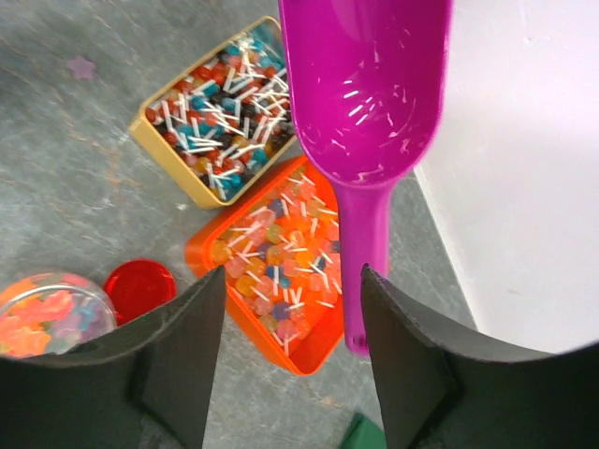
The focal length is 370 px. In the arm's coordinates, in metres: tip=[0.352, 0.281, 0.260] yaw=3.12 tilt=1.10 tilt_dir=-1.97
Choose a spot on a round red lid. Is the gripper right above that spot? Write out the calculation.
Round red lid: at (140, 285)
Where the gripper would land: (144, 272)
Gap right in the picture ≈ -0.003 m
Gap up in the picture ≈ -0.013 m
Picture right, in the arm's axes = (cos(yaw), sin(yaw)) = (cos(3.12), sin(3.12)) = (-1.000, 0.022)
Picture up, in the arm's axes = (-sin(yaw), cos(yaw)) = (-0.022, -1.000)
Move = gap right · picture right + gap up · picture up = -0.003 · (-1.000, 0.022) + (-0.013) · (-0.022, -1.000) = (0.003, 0.013) m
Target = tip + move = (0.352, 0.281) + (0.003, 0.013) = (0.355, 0.294) m
Distance to move = √(0.003² + 0.013²) = 0.013 m
Lined up (within 0.02 m)? 0.013 < 0.02, so yes
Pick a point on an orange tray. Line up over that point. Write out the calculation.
Orange tray: at (309, 353)
Where the gripper would land: (144, 272)
Gap right in the picture ≈ 0.175 m
Gap up in the picture ≈ -0.092 m
Picture right, in the arm's axes = (cos(yaw), sin(yaw)) = (cos(3.12), sin(3.12)) = (-1.000, 0.022)
Picture up, in the arm's axes = (-sin(yaw), cos(yaw)) = (-0.022, -1.000)
Move = gap right · picture right + gap up · picture up = 0.175 · (-1.000, 0.022) + (-0.092) · (-0.022, -1.000) = (-0.173, 0.096) m
Target = tip + move = (0.352, 0.281) + (-0.173, 0.096) = (0.179, 0.377) m
Distance to move = √((-0.173)² + 0.096²) = 0.198 m
Lined up already (within 0.02 m)? 0.198 ≥ 0.02, so no
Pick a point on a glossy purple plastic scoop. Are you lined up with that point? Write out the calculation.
Glossy purple plastic scoop: at (367, 58)
Where the gripper would land: (144, 272)
Gap right in the picture ≈ 0.017 m
Gap up in the picture ≈ 0.087 m
Picture right, in the arm's axes = (cos(yaw), sin(yaw)) = (cos(3.12), sin(3.12)) = (-1.000, 0.022)
Picture up, in the arm's axes = (-sin(yaw), cos(yaw)) = (-0.022, -1.000)
Move = gap right · picture right + gap up · picture up = 0.017 · (-1.000, 0.022) + 0.087 · (-0.022, -1.000) = (-0.019, -0.087) m
Target = tip + move = (0.352, 0.281) + (-0.019, -0.087) = (0.333, 0.194) m
Distance to move = √((-0.019)² + (-0.087)²) = 0.089 m
Lined up (within 0.02 m)? 0.089 ≥ 0.02, so no
